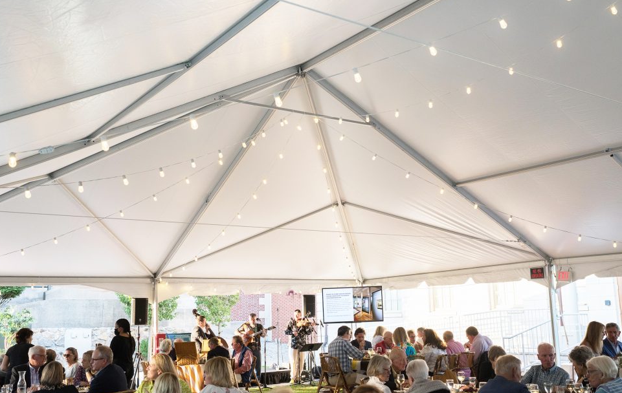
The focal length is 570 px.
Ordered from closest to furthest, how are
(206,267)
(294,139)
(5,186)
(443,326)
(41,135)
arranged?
(41,135), (5,186), (294,139), (206,267), (443,326)

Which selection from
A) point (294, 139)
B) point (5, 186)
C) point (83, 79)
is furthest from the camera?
point (294, 139)

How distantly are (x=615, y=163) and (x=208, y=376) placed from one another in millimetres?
5662

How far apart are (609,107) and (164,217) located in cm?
679

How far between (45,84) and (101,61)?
1.48 feet

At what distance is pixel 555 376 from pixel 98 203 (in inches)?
264

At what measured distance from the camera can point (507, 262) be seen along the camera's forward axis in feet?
36.6

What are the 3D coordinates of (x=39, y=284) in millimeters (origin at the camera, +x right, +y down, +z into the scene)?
(-5010, 1628, 10588)

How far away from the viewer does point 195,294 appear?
1264 centimetres

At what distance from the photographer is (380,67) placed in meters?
6.55

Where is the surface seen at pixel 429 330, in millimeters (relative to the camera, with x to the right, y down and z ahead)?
(1731, 1963, 8399)

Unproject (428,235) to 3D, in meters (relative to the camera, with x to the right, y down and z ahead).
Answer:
(2.24, 0.75, 10.96)

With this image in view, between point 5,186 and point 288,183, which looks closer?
point 5,186

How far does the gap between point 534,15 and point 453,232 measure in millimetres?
5808

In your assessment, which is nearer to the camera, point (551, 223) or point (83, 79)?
point (83, 79)

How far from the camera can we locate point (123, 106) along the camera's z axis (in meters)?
5.47

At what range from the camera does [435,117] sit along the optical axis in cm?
724

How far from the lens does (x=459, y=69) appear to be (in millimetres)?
6134

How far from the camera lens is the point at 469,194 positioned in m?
9.01

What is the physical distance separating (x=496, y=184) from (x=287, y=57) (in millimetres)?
3964

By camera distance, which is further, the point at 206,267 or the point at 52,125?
the point at 206,267

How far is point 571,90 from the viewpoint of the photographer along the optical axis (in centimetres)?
596

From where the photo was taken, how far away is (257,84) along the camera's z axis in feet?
21.6
